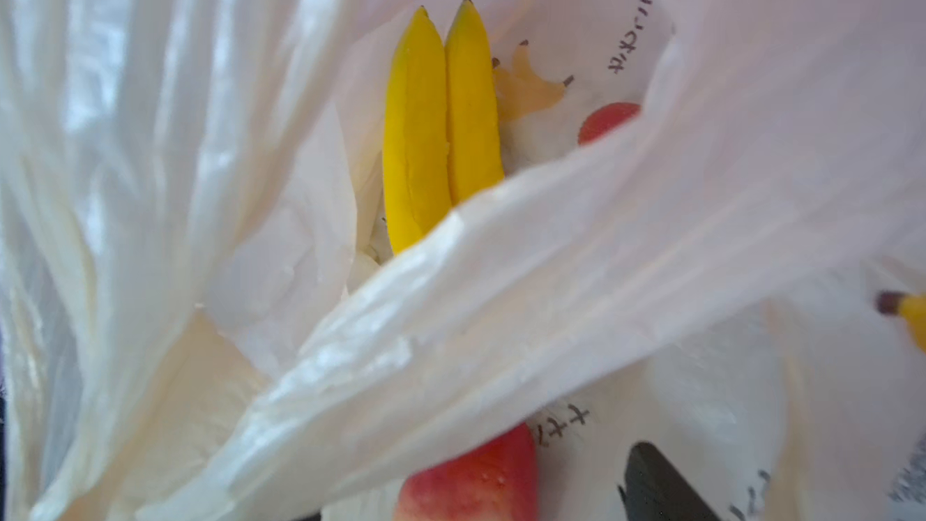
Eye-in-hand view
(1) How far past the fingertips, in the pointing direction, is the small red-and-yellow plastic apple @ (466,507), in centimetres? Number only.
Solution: 5.0
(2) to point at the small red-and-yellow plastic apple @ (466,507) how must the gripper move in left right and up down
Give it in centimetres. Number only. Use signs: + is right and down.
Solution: [-0.1, 8.9]
